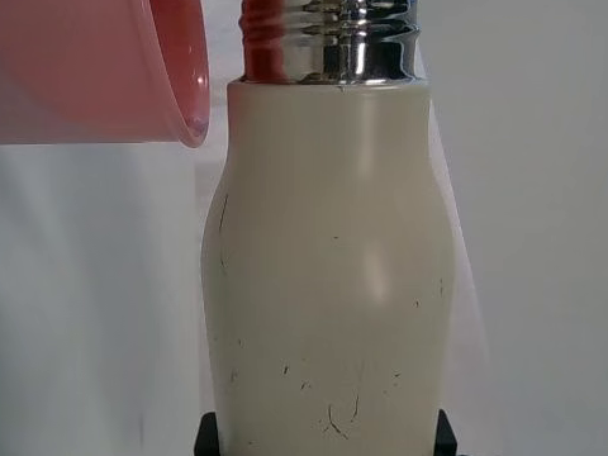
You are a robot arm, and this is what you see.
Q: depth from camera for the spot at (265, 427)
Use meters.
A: From where the picture was taken, the spot at (265, 427) is about 0.128m away.
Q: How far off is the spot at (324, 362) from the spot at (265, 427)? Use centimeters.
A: From the spot at (265, 427) to the spot at (324, 362) it is 2.8cm.
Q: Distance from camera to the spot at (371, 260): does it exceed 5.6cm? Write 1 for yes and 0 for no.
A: 1
